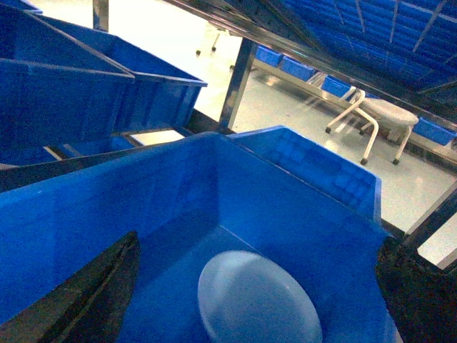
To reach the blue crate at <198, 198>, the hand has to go left.
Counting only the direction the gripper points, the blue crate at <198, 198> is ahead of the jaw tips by 0.37 metres.
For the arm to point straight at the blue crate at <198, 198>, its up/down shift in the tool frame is 0.23 metres down.
